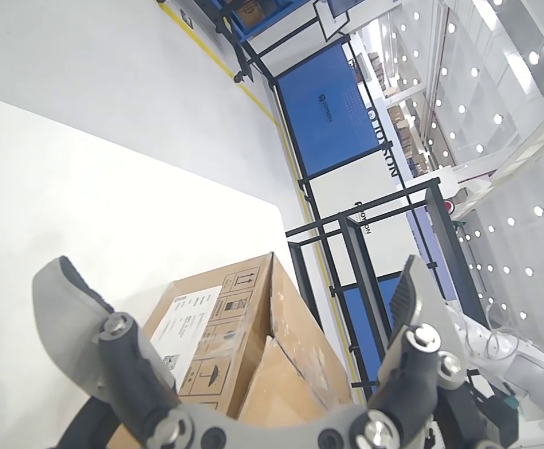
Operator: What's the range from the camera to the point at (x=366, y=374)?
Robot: The point at (x=366, y=374) is at a depth of 9.1 feet.
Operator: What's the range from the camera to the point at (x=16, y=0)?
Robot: The point at (x=16, y=0) is at a depth of 3.1 feet.
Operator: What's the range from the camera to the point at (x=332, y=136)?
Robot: The point at (x=332, y=136) is at a depth of 10.8 feet.
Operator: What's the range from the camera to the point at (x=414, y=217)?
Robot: The point at (x=414, y=217) is at a depth of 9.3 feet.
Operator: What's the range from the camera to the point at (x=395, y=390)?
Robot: The point at (x=395, y=390) is at a depth of 0.2 feet.
